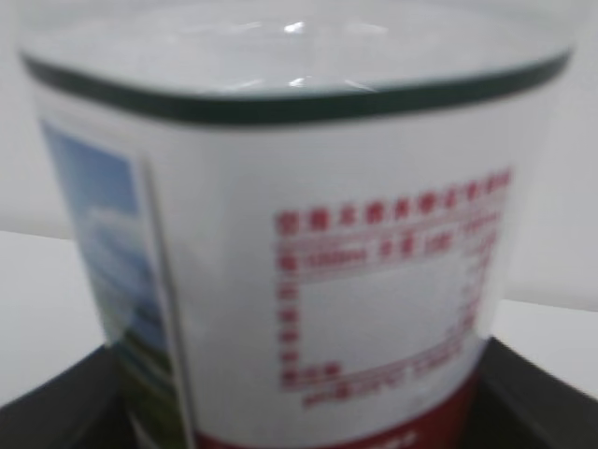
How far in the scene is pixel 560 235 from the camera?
1.073 ft

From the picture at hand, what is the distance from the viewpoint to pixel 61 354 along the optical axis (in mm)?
261

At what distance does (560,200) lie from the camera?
314 mm

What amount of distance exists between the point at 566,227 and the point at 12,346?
0.36 m

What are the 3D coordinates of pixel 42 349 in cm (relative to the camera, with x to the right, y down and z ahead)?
(-14.7, 8.1, 26.3)

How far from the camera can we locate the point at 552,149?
0.30 metres

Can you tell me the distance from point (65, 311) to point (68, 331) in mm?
18

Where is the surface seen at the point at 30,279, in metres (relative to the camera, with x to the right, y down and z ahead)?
(-0.184, 0.049, 0.314)

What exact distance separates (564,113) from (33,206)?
1.277ft

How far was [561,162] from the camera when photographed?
30.1 cm

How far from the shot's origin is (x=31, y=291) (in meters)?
0.30

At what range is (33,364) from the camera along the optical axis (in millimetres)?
253

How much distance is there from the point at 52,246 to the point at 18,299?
5.9 cm

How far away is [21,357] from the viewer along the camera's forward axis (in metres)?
0.26

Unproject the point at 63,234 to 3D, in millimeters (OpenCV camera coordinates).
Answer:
(-191, 22, 372)

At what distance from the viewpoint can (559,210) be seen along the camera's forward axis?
1.042ft
